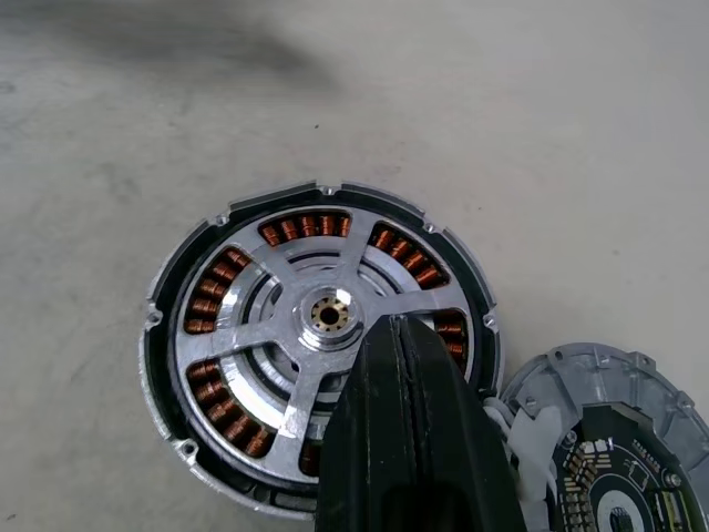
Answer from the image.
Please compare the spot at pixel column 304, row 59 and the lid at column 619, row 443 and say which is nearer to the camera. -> The lid at column 619, row 443.
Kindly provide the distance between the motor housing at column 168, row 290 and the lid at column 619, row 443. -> Just about 116 mm.
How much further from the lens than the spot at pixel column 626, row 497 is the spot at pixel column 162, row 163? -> 62 mm.
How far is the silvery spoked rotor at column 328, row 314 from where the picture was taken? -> Somewhere near 110 mm.
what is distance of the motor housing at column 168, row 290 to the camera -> Around 111 mm.
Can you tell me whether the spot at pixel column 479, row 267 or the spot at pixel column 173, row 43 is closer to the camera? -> It's the spot at pixel column 479, row 267.
